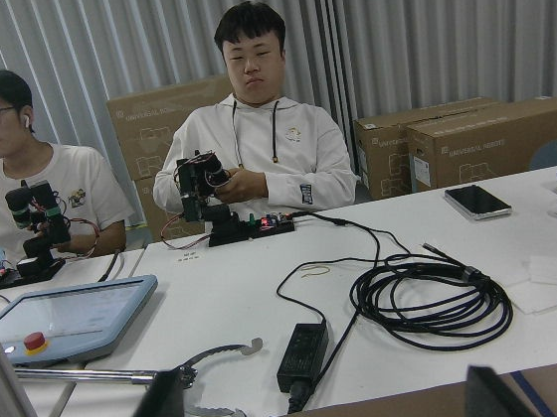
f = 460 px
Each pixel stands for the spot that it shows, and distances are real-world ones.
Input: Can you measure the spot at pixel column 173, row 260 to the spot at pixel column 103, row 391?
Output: approx. 391 mm
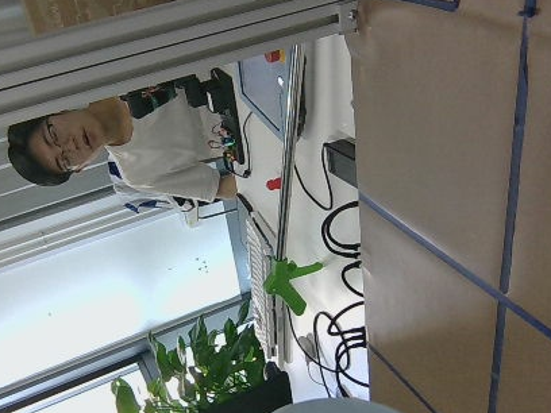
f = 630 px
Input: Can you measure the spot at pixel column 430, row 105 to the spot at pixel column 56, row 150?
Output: approx. 1083 mm
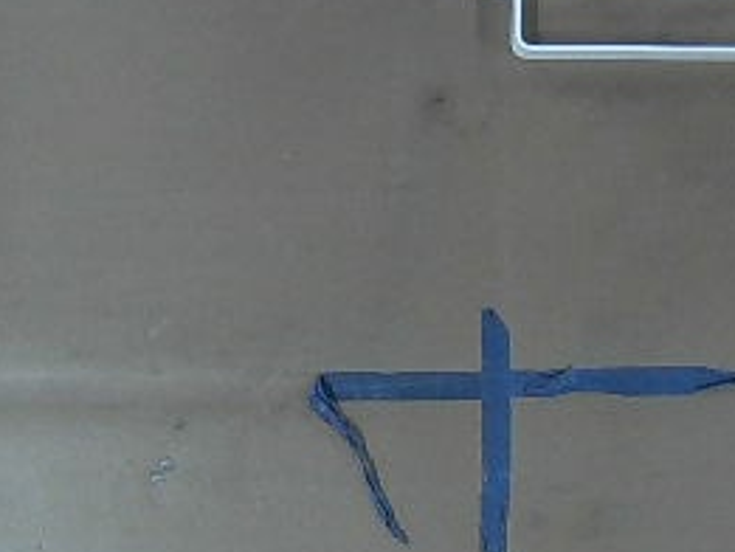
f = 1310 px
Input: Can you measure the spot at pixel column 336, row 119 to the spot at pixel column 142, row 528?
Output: approx. 158 mm
